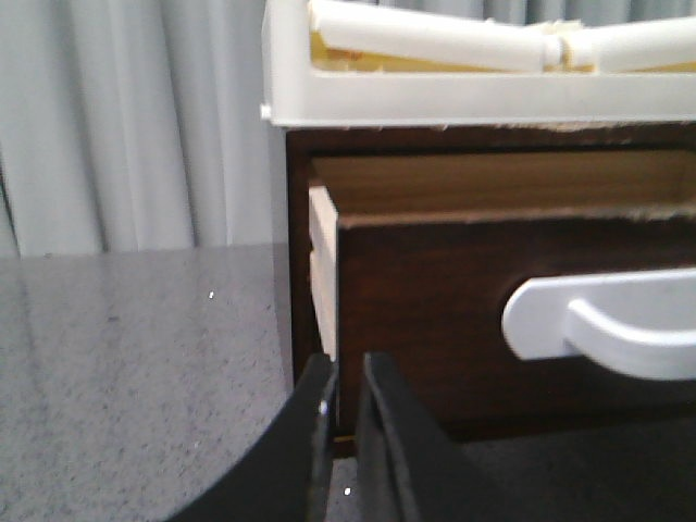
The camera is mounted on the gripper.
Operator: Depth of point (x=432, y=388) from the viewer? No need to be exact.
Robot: I'd say 19 centimetres.
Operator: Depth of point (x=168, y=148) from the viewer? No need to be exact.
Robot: I'd say 76 centimetres.
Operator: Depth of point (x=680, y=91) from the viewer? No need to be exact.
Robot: I'd say 31 centimetres.
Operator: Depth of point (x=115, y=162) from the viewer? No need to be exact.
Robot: I'd say 76 centimetres.
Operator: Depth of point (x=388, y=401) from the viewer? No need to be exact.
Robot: I'd say 9 centimetres.
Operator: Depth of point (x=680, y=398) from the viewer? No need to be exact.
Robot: I'd say 20 centimetres.
